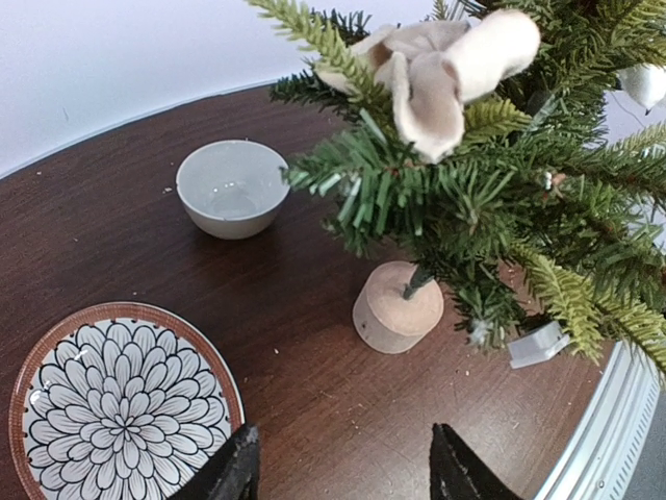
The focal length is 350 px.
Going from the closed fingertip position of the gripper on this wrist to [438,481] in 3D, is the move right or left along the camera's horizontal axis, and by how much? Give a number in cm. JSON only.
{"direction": "right", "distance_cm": 2.6}

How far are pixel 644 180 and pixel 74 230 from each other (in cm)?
48.2

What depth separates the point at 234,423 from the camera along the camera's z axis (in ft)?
0.769

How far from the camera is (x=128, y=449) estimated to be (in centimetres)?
21.8

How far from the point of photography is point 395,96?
0.316 feet

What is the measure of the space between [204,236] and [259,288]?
0.283 feet

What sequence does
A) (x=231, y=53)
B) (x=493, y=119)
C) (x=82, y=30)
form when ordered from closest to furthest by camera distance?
(x=493, y=119) < (x=82, y=30) < (x=231, y=53)

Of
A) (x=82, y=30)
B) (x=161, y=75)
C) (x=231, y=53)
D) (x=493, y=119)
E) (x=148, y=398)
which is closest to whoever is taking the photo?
(x=493, y=119)

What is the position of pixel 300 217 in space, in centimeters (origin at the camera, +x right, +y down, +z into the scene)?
(-4.9, -5.1, 40.1)

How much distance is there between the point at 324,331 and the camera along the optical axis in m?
0.329

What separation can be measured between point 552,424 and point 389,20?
794mm

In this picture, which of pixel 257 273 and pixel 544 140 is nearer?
pixel 544 140

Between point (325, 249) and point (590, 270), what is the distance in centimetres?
31.0

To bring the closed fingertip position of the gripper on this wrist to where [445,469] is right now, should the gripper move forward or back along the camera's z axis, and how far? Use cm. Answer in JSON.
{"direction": "back", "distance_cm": 1.7}

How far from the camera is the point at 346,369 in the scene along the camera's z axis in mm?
313

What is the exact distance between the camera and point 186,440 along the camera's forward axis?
0.235m

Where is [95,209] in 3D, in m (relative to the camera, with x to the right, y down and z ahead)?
(-0.292, -0.060, 0.341)

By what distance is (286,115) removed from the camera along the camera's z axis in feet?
1.682

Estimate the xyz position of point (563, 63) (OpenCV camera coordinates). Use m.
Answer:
(0.095, -0.085, 0.113)

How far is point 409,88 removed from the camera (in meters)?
0.097

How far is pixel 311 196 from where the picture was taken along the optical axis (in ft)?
1.390

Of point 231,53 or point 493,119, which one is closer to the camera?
point 493,119

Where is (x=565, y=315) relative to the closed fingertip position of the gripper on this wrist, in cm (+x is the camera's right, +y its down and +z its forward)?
(7.4, -3.5, 0.7)

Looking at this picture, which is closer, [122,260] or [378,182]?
[378,182]

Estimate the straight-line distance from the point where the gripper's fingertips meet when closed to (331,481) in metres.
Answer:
0.206

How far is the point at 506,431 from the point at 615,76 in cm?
32.8

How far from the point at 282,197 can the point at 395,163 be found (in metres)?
0.242
